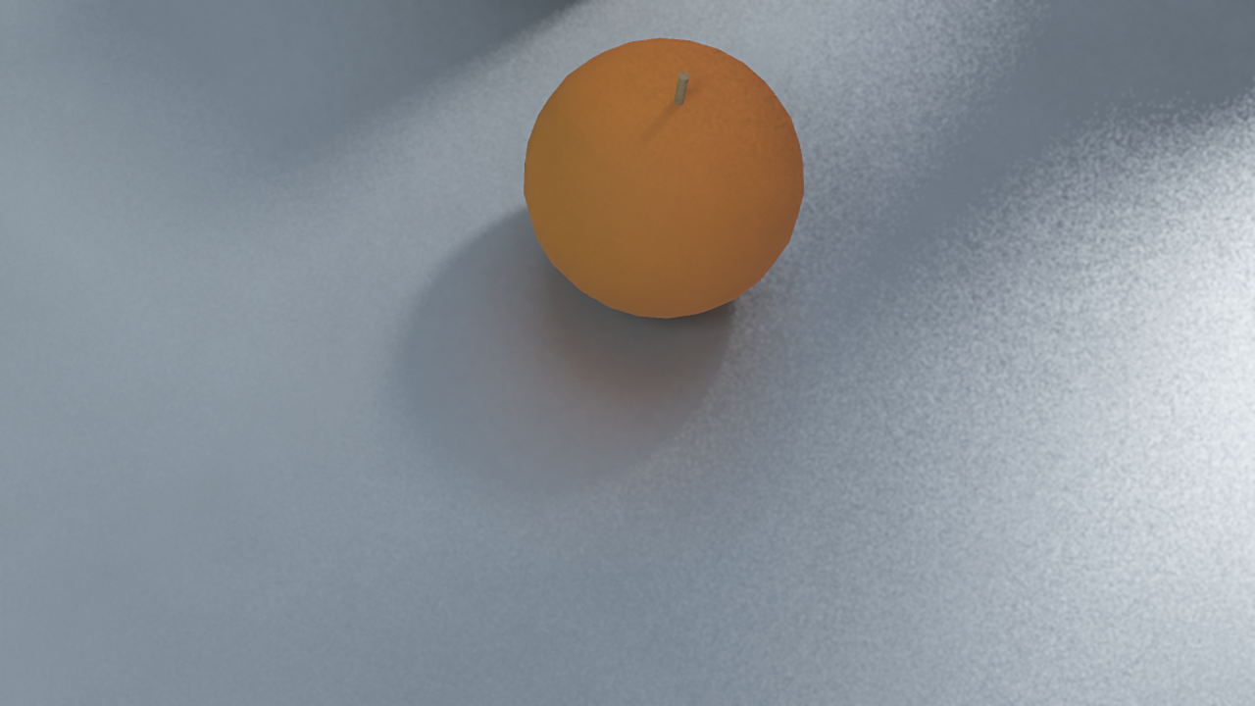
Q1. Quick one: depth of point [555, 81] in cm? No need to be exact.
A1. about 94 centimeters

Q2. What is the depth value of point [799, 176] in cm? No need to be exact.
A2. about 88 centimeters

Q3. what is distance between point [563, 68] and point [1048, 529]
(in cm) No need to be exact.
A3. about 18 centimeters

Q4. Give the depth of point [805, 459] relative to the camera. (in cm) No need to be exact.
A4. about 89 centimeters

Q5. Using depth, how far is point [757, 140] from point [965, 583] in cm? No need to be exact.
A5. about 12 centimeters

